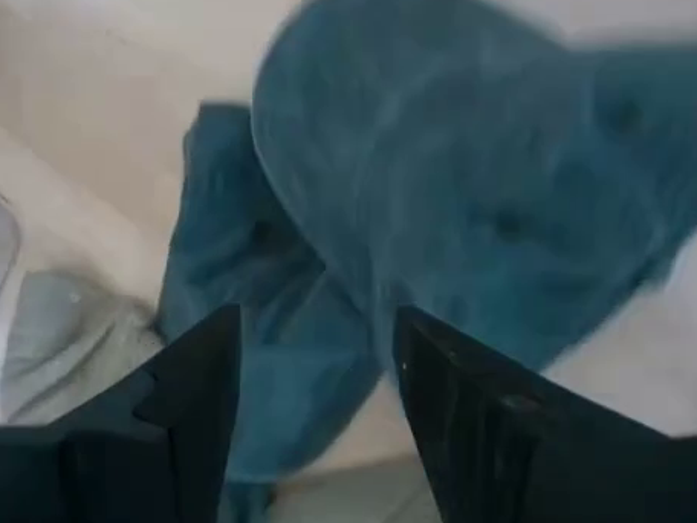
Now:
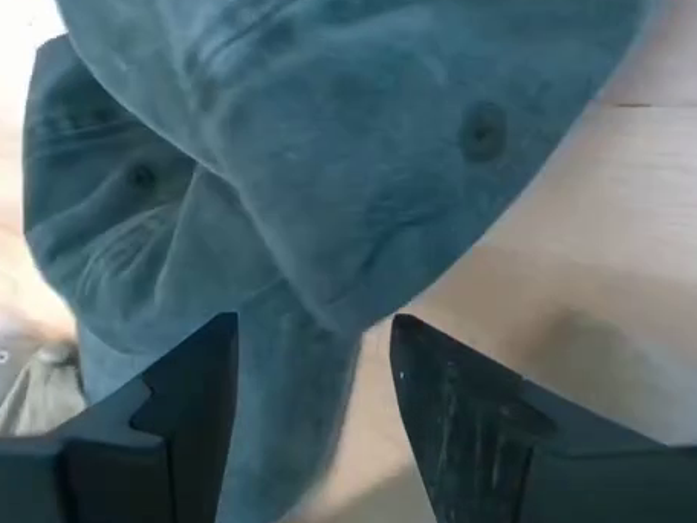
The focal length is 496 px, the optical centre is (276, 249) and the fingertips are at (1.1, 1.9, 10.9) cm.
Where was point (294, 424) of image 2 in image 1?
[330, 423]
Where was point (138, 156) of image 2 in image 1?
[263, 218]
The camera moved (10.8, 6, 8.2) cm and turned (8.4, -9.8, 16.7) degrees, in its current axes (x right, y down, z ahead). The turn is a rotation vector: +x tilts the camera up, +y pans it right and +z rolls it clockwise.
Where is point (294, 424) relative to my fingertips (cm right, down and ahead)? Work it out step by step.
In image 1: (330, 423)
Lens distortion: small
With the camera's turn undone = (330, 423) rotated by (-8.4, 9.8, -16.7) degrees = (489, 480)
Disparity in x = 489 - 294 = 195 px
Pixels from centre = 489 - 276 = 213 px
Depth = (focal length * move right - pixels from centre * move ahead) / disparity = (496 * 10.8 - 213 * 8.2) / 195 = (5356.8 - 1746.6) / 195 = 3610.2 / 195 = 18.5 cm
Right of the camera = (x - centre x) * depth / focal length = (294 - 276) * 18.5 / 496 = 0.7 cm
Down from the camera = (y - centre y) * depth / focal length = (424 - 249) * 18.5 / 496 = 6.5 cm
Offset = (right, down, depth) - fingertips = (0.7, 6.5, 18.5) - (1.1, 1.9, 10.9) = (-0.4, 4.6, 7.6) cm
Between the fingers? no
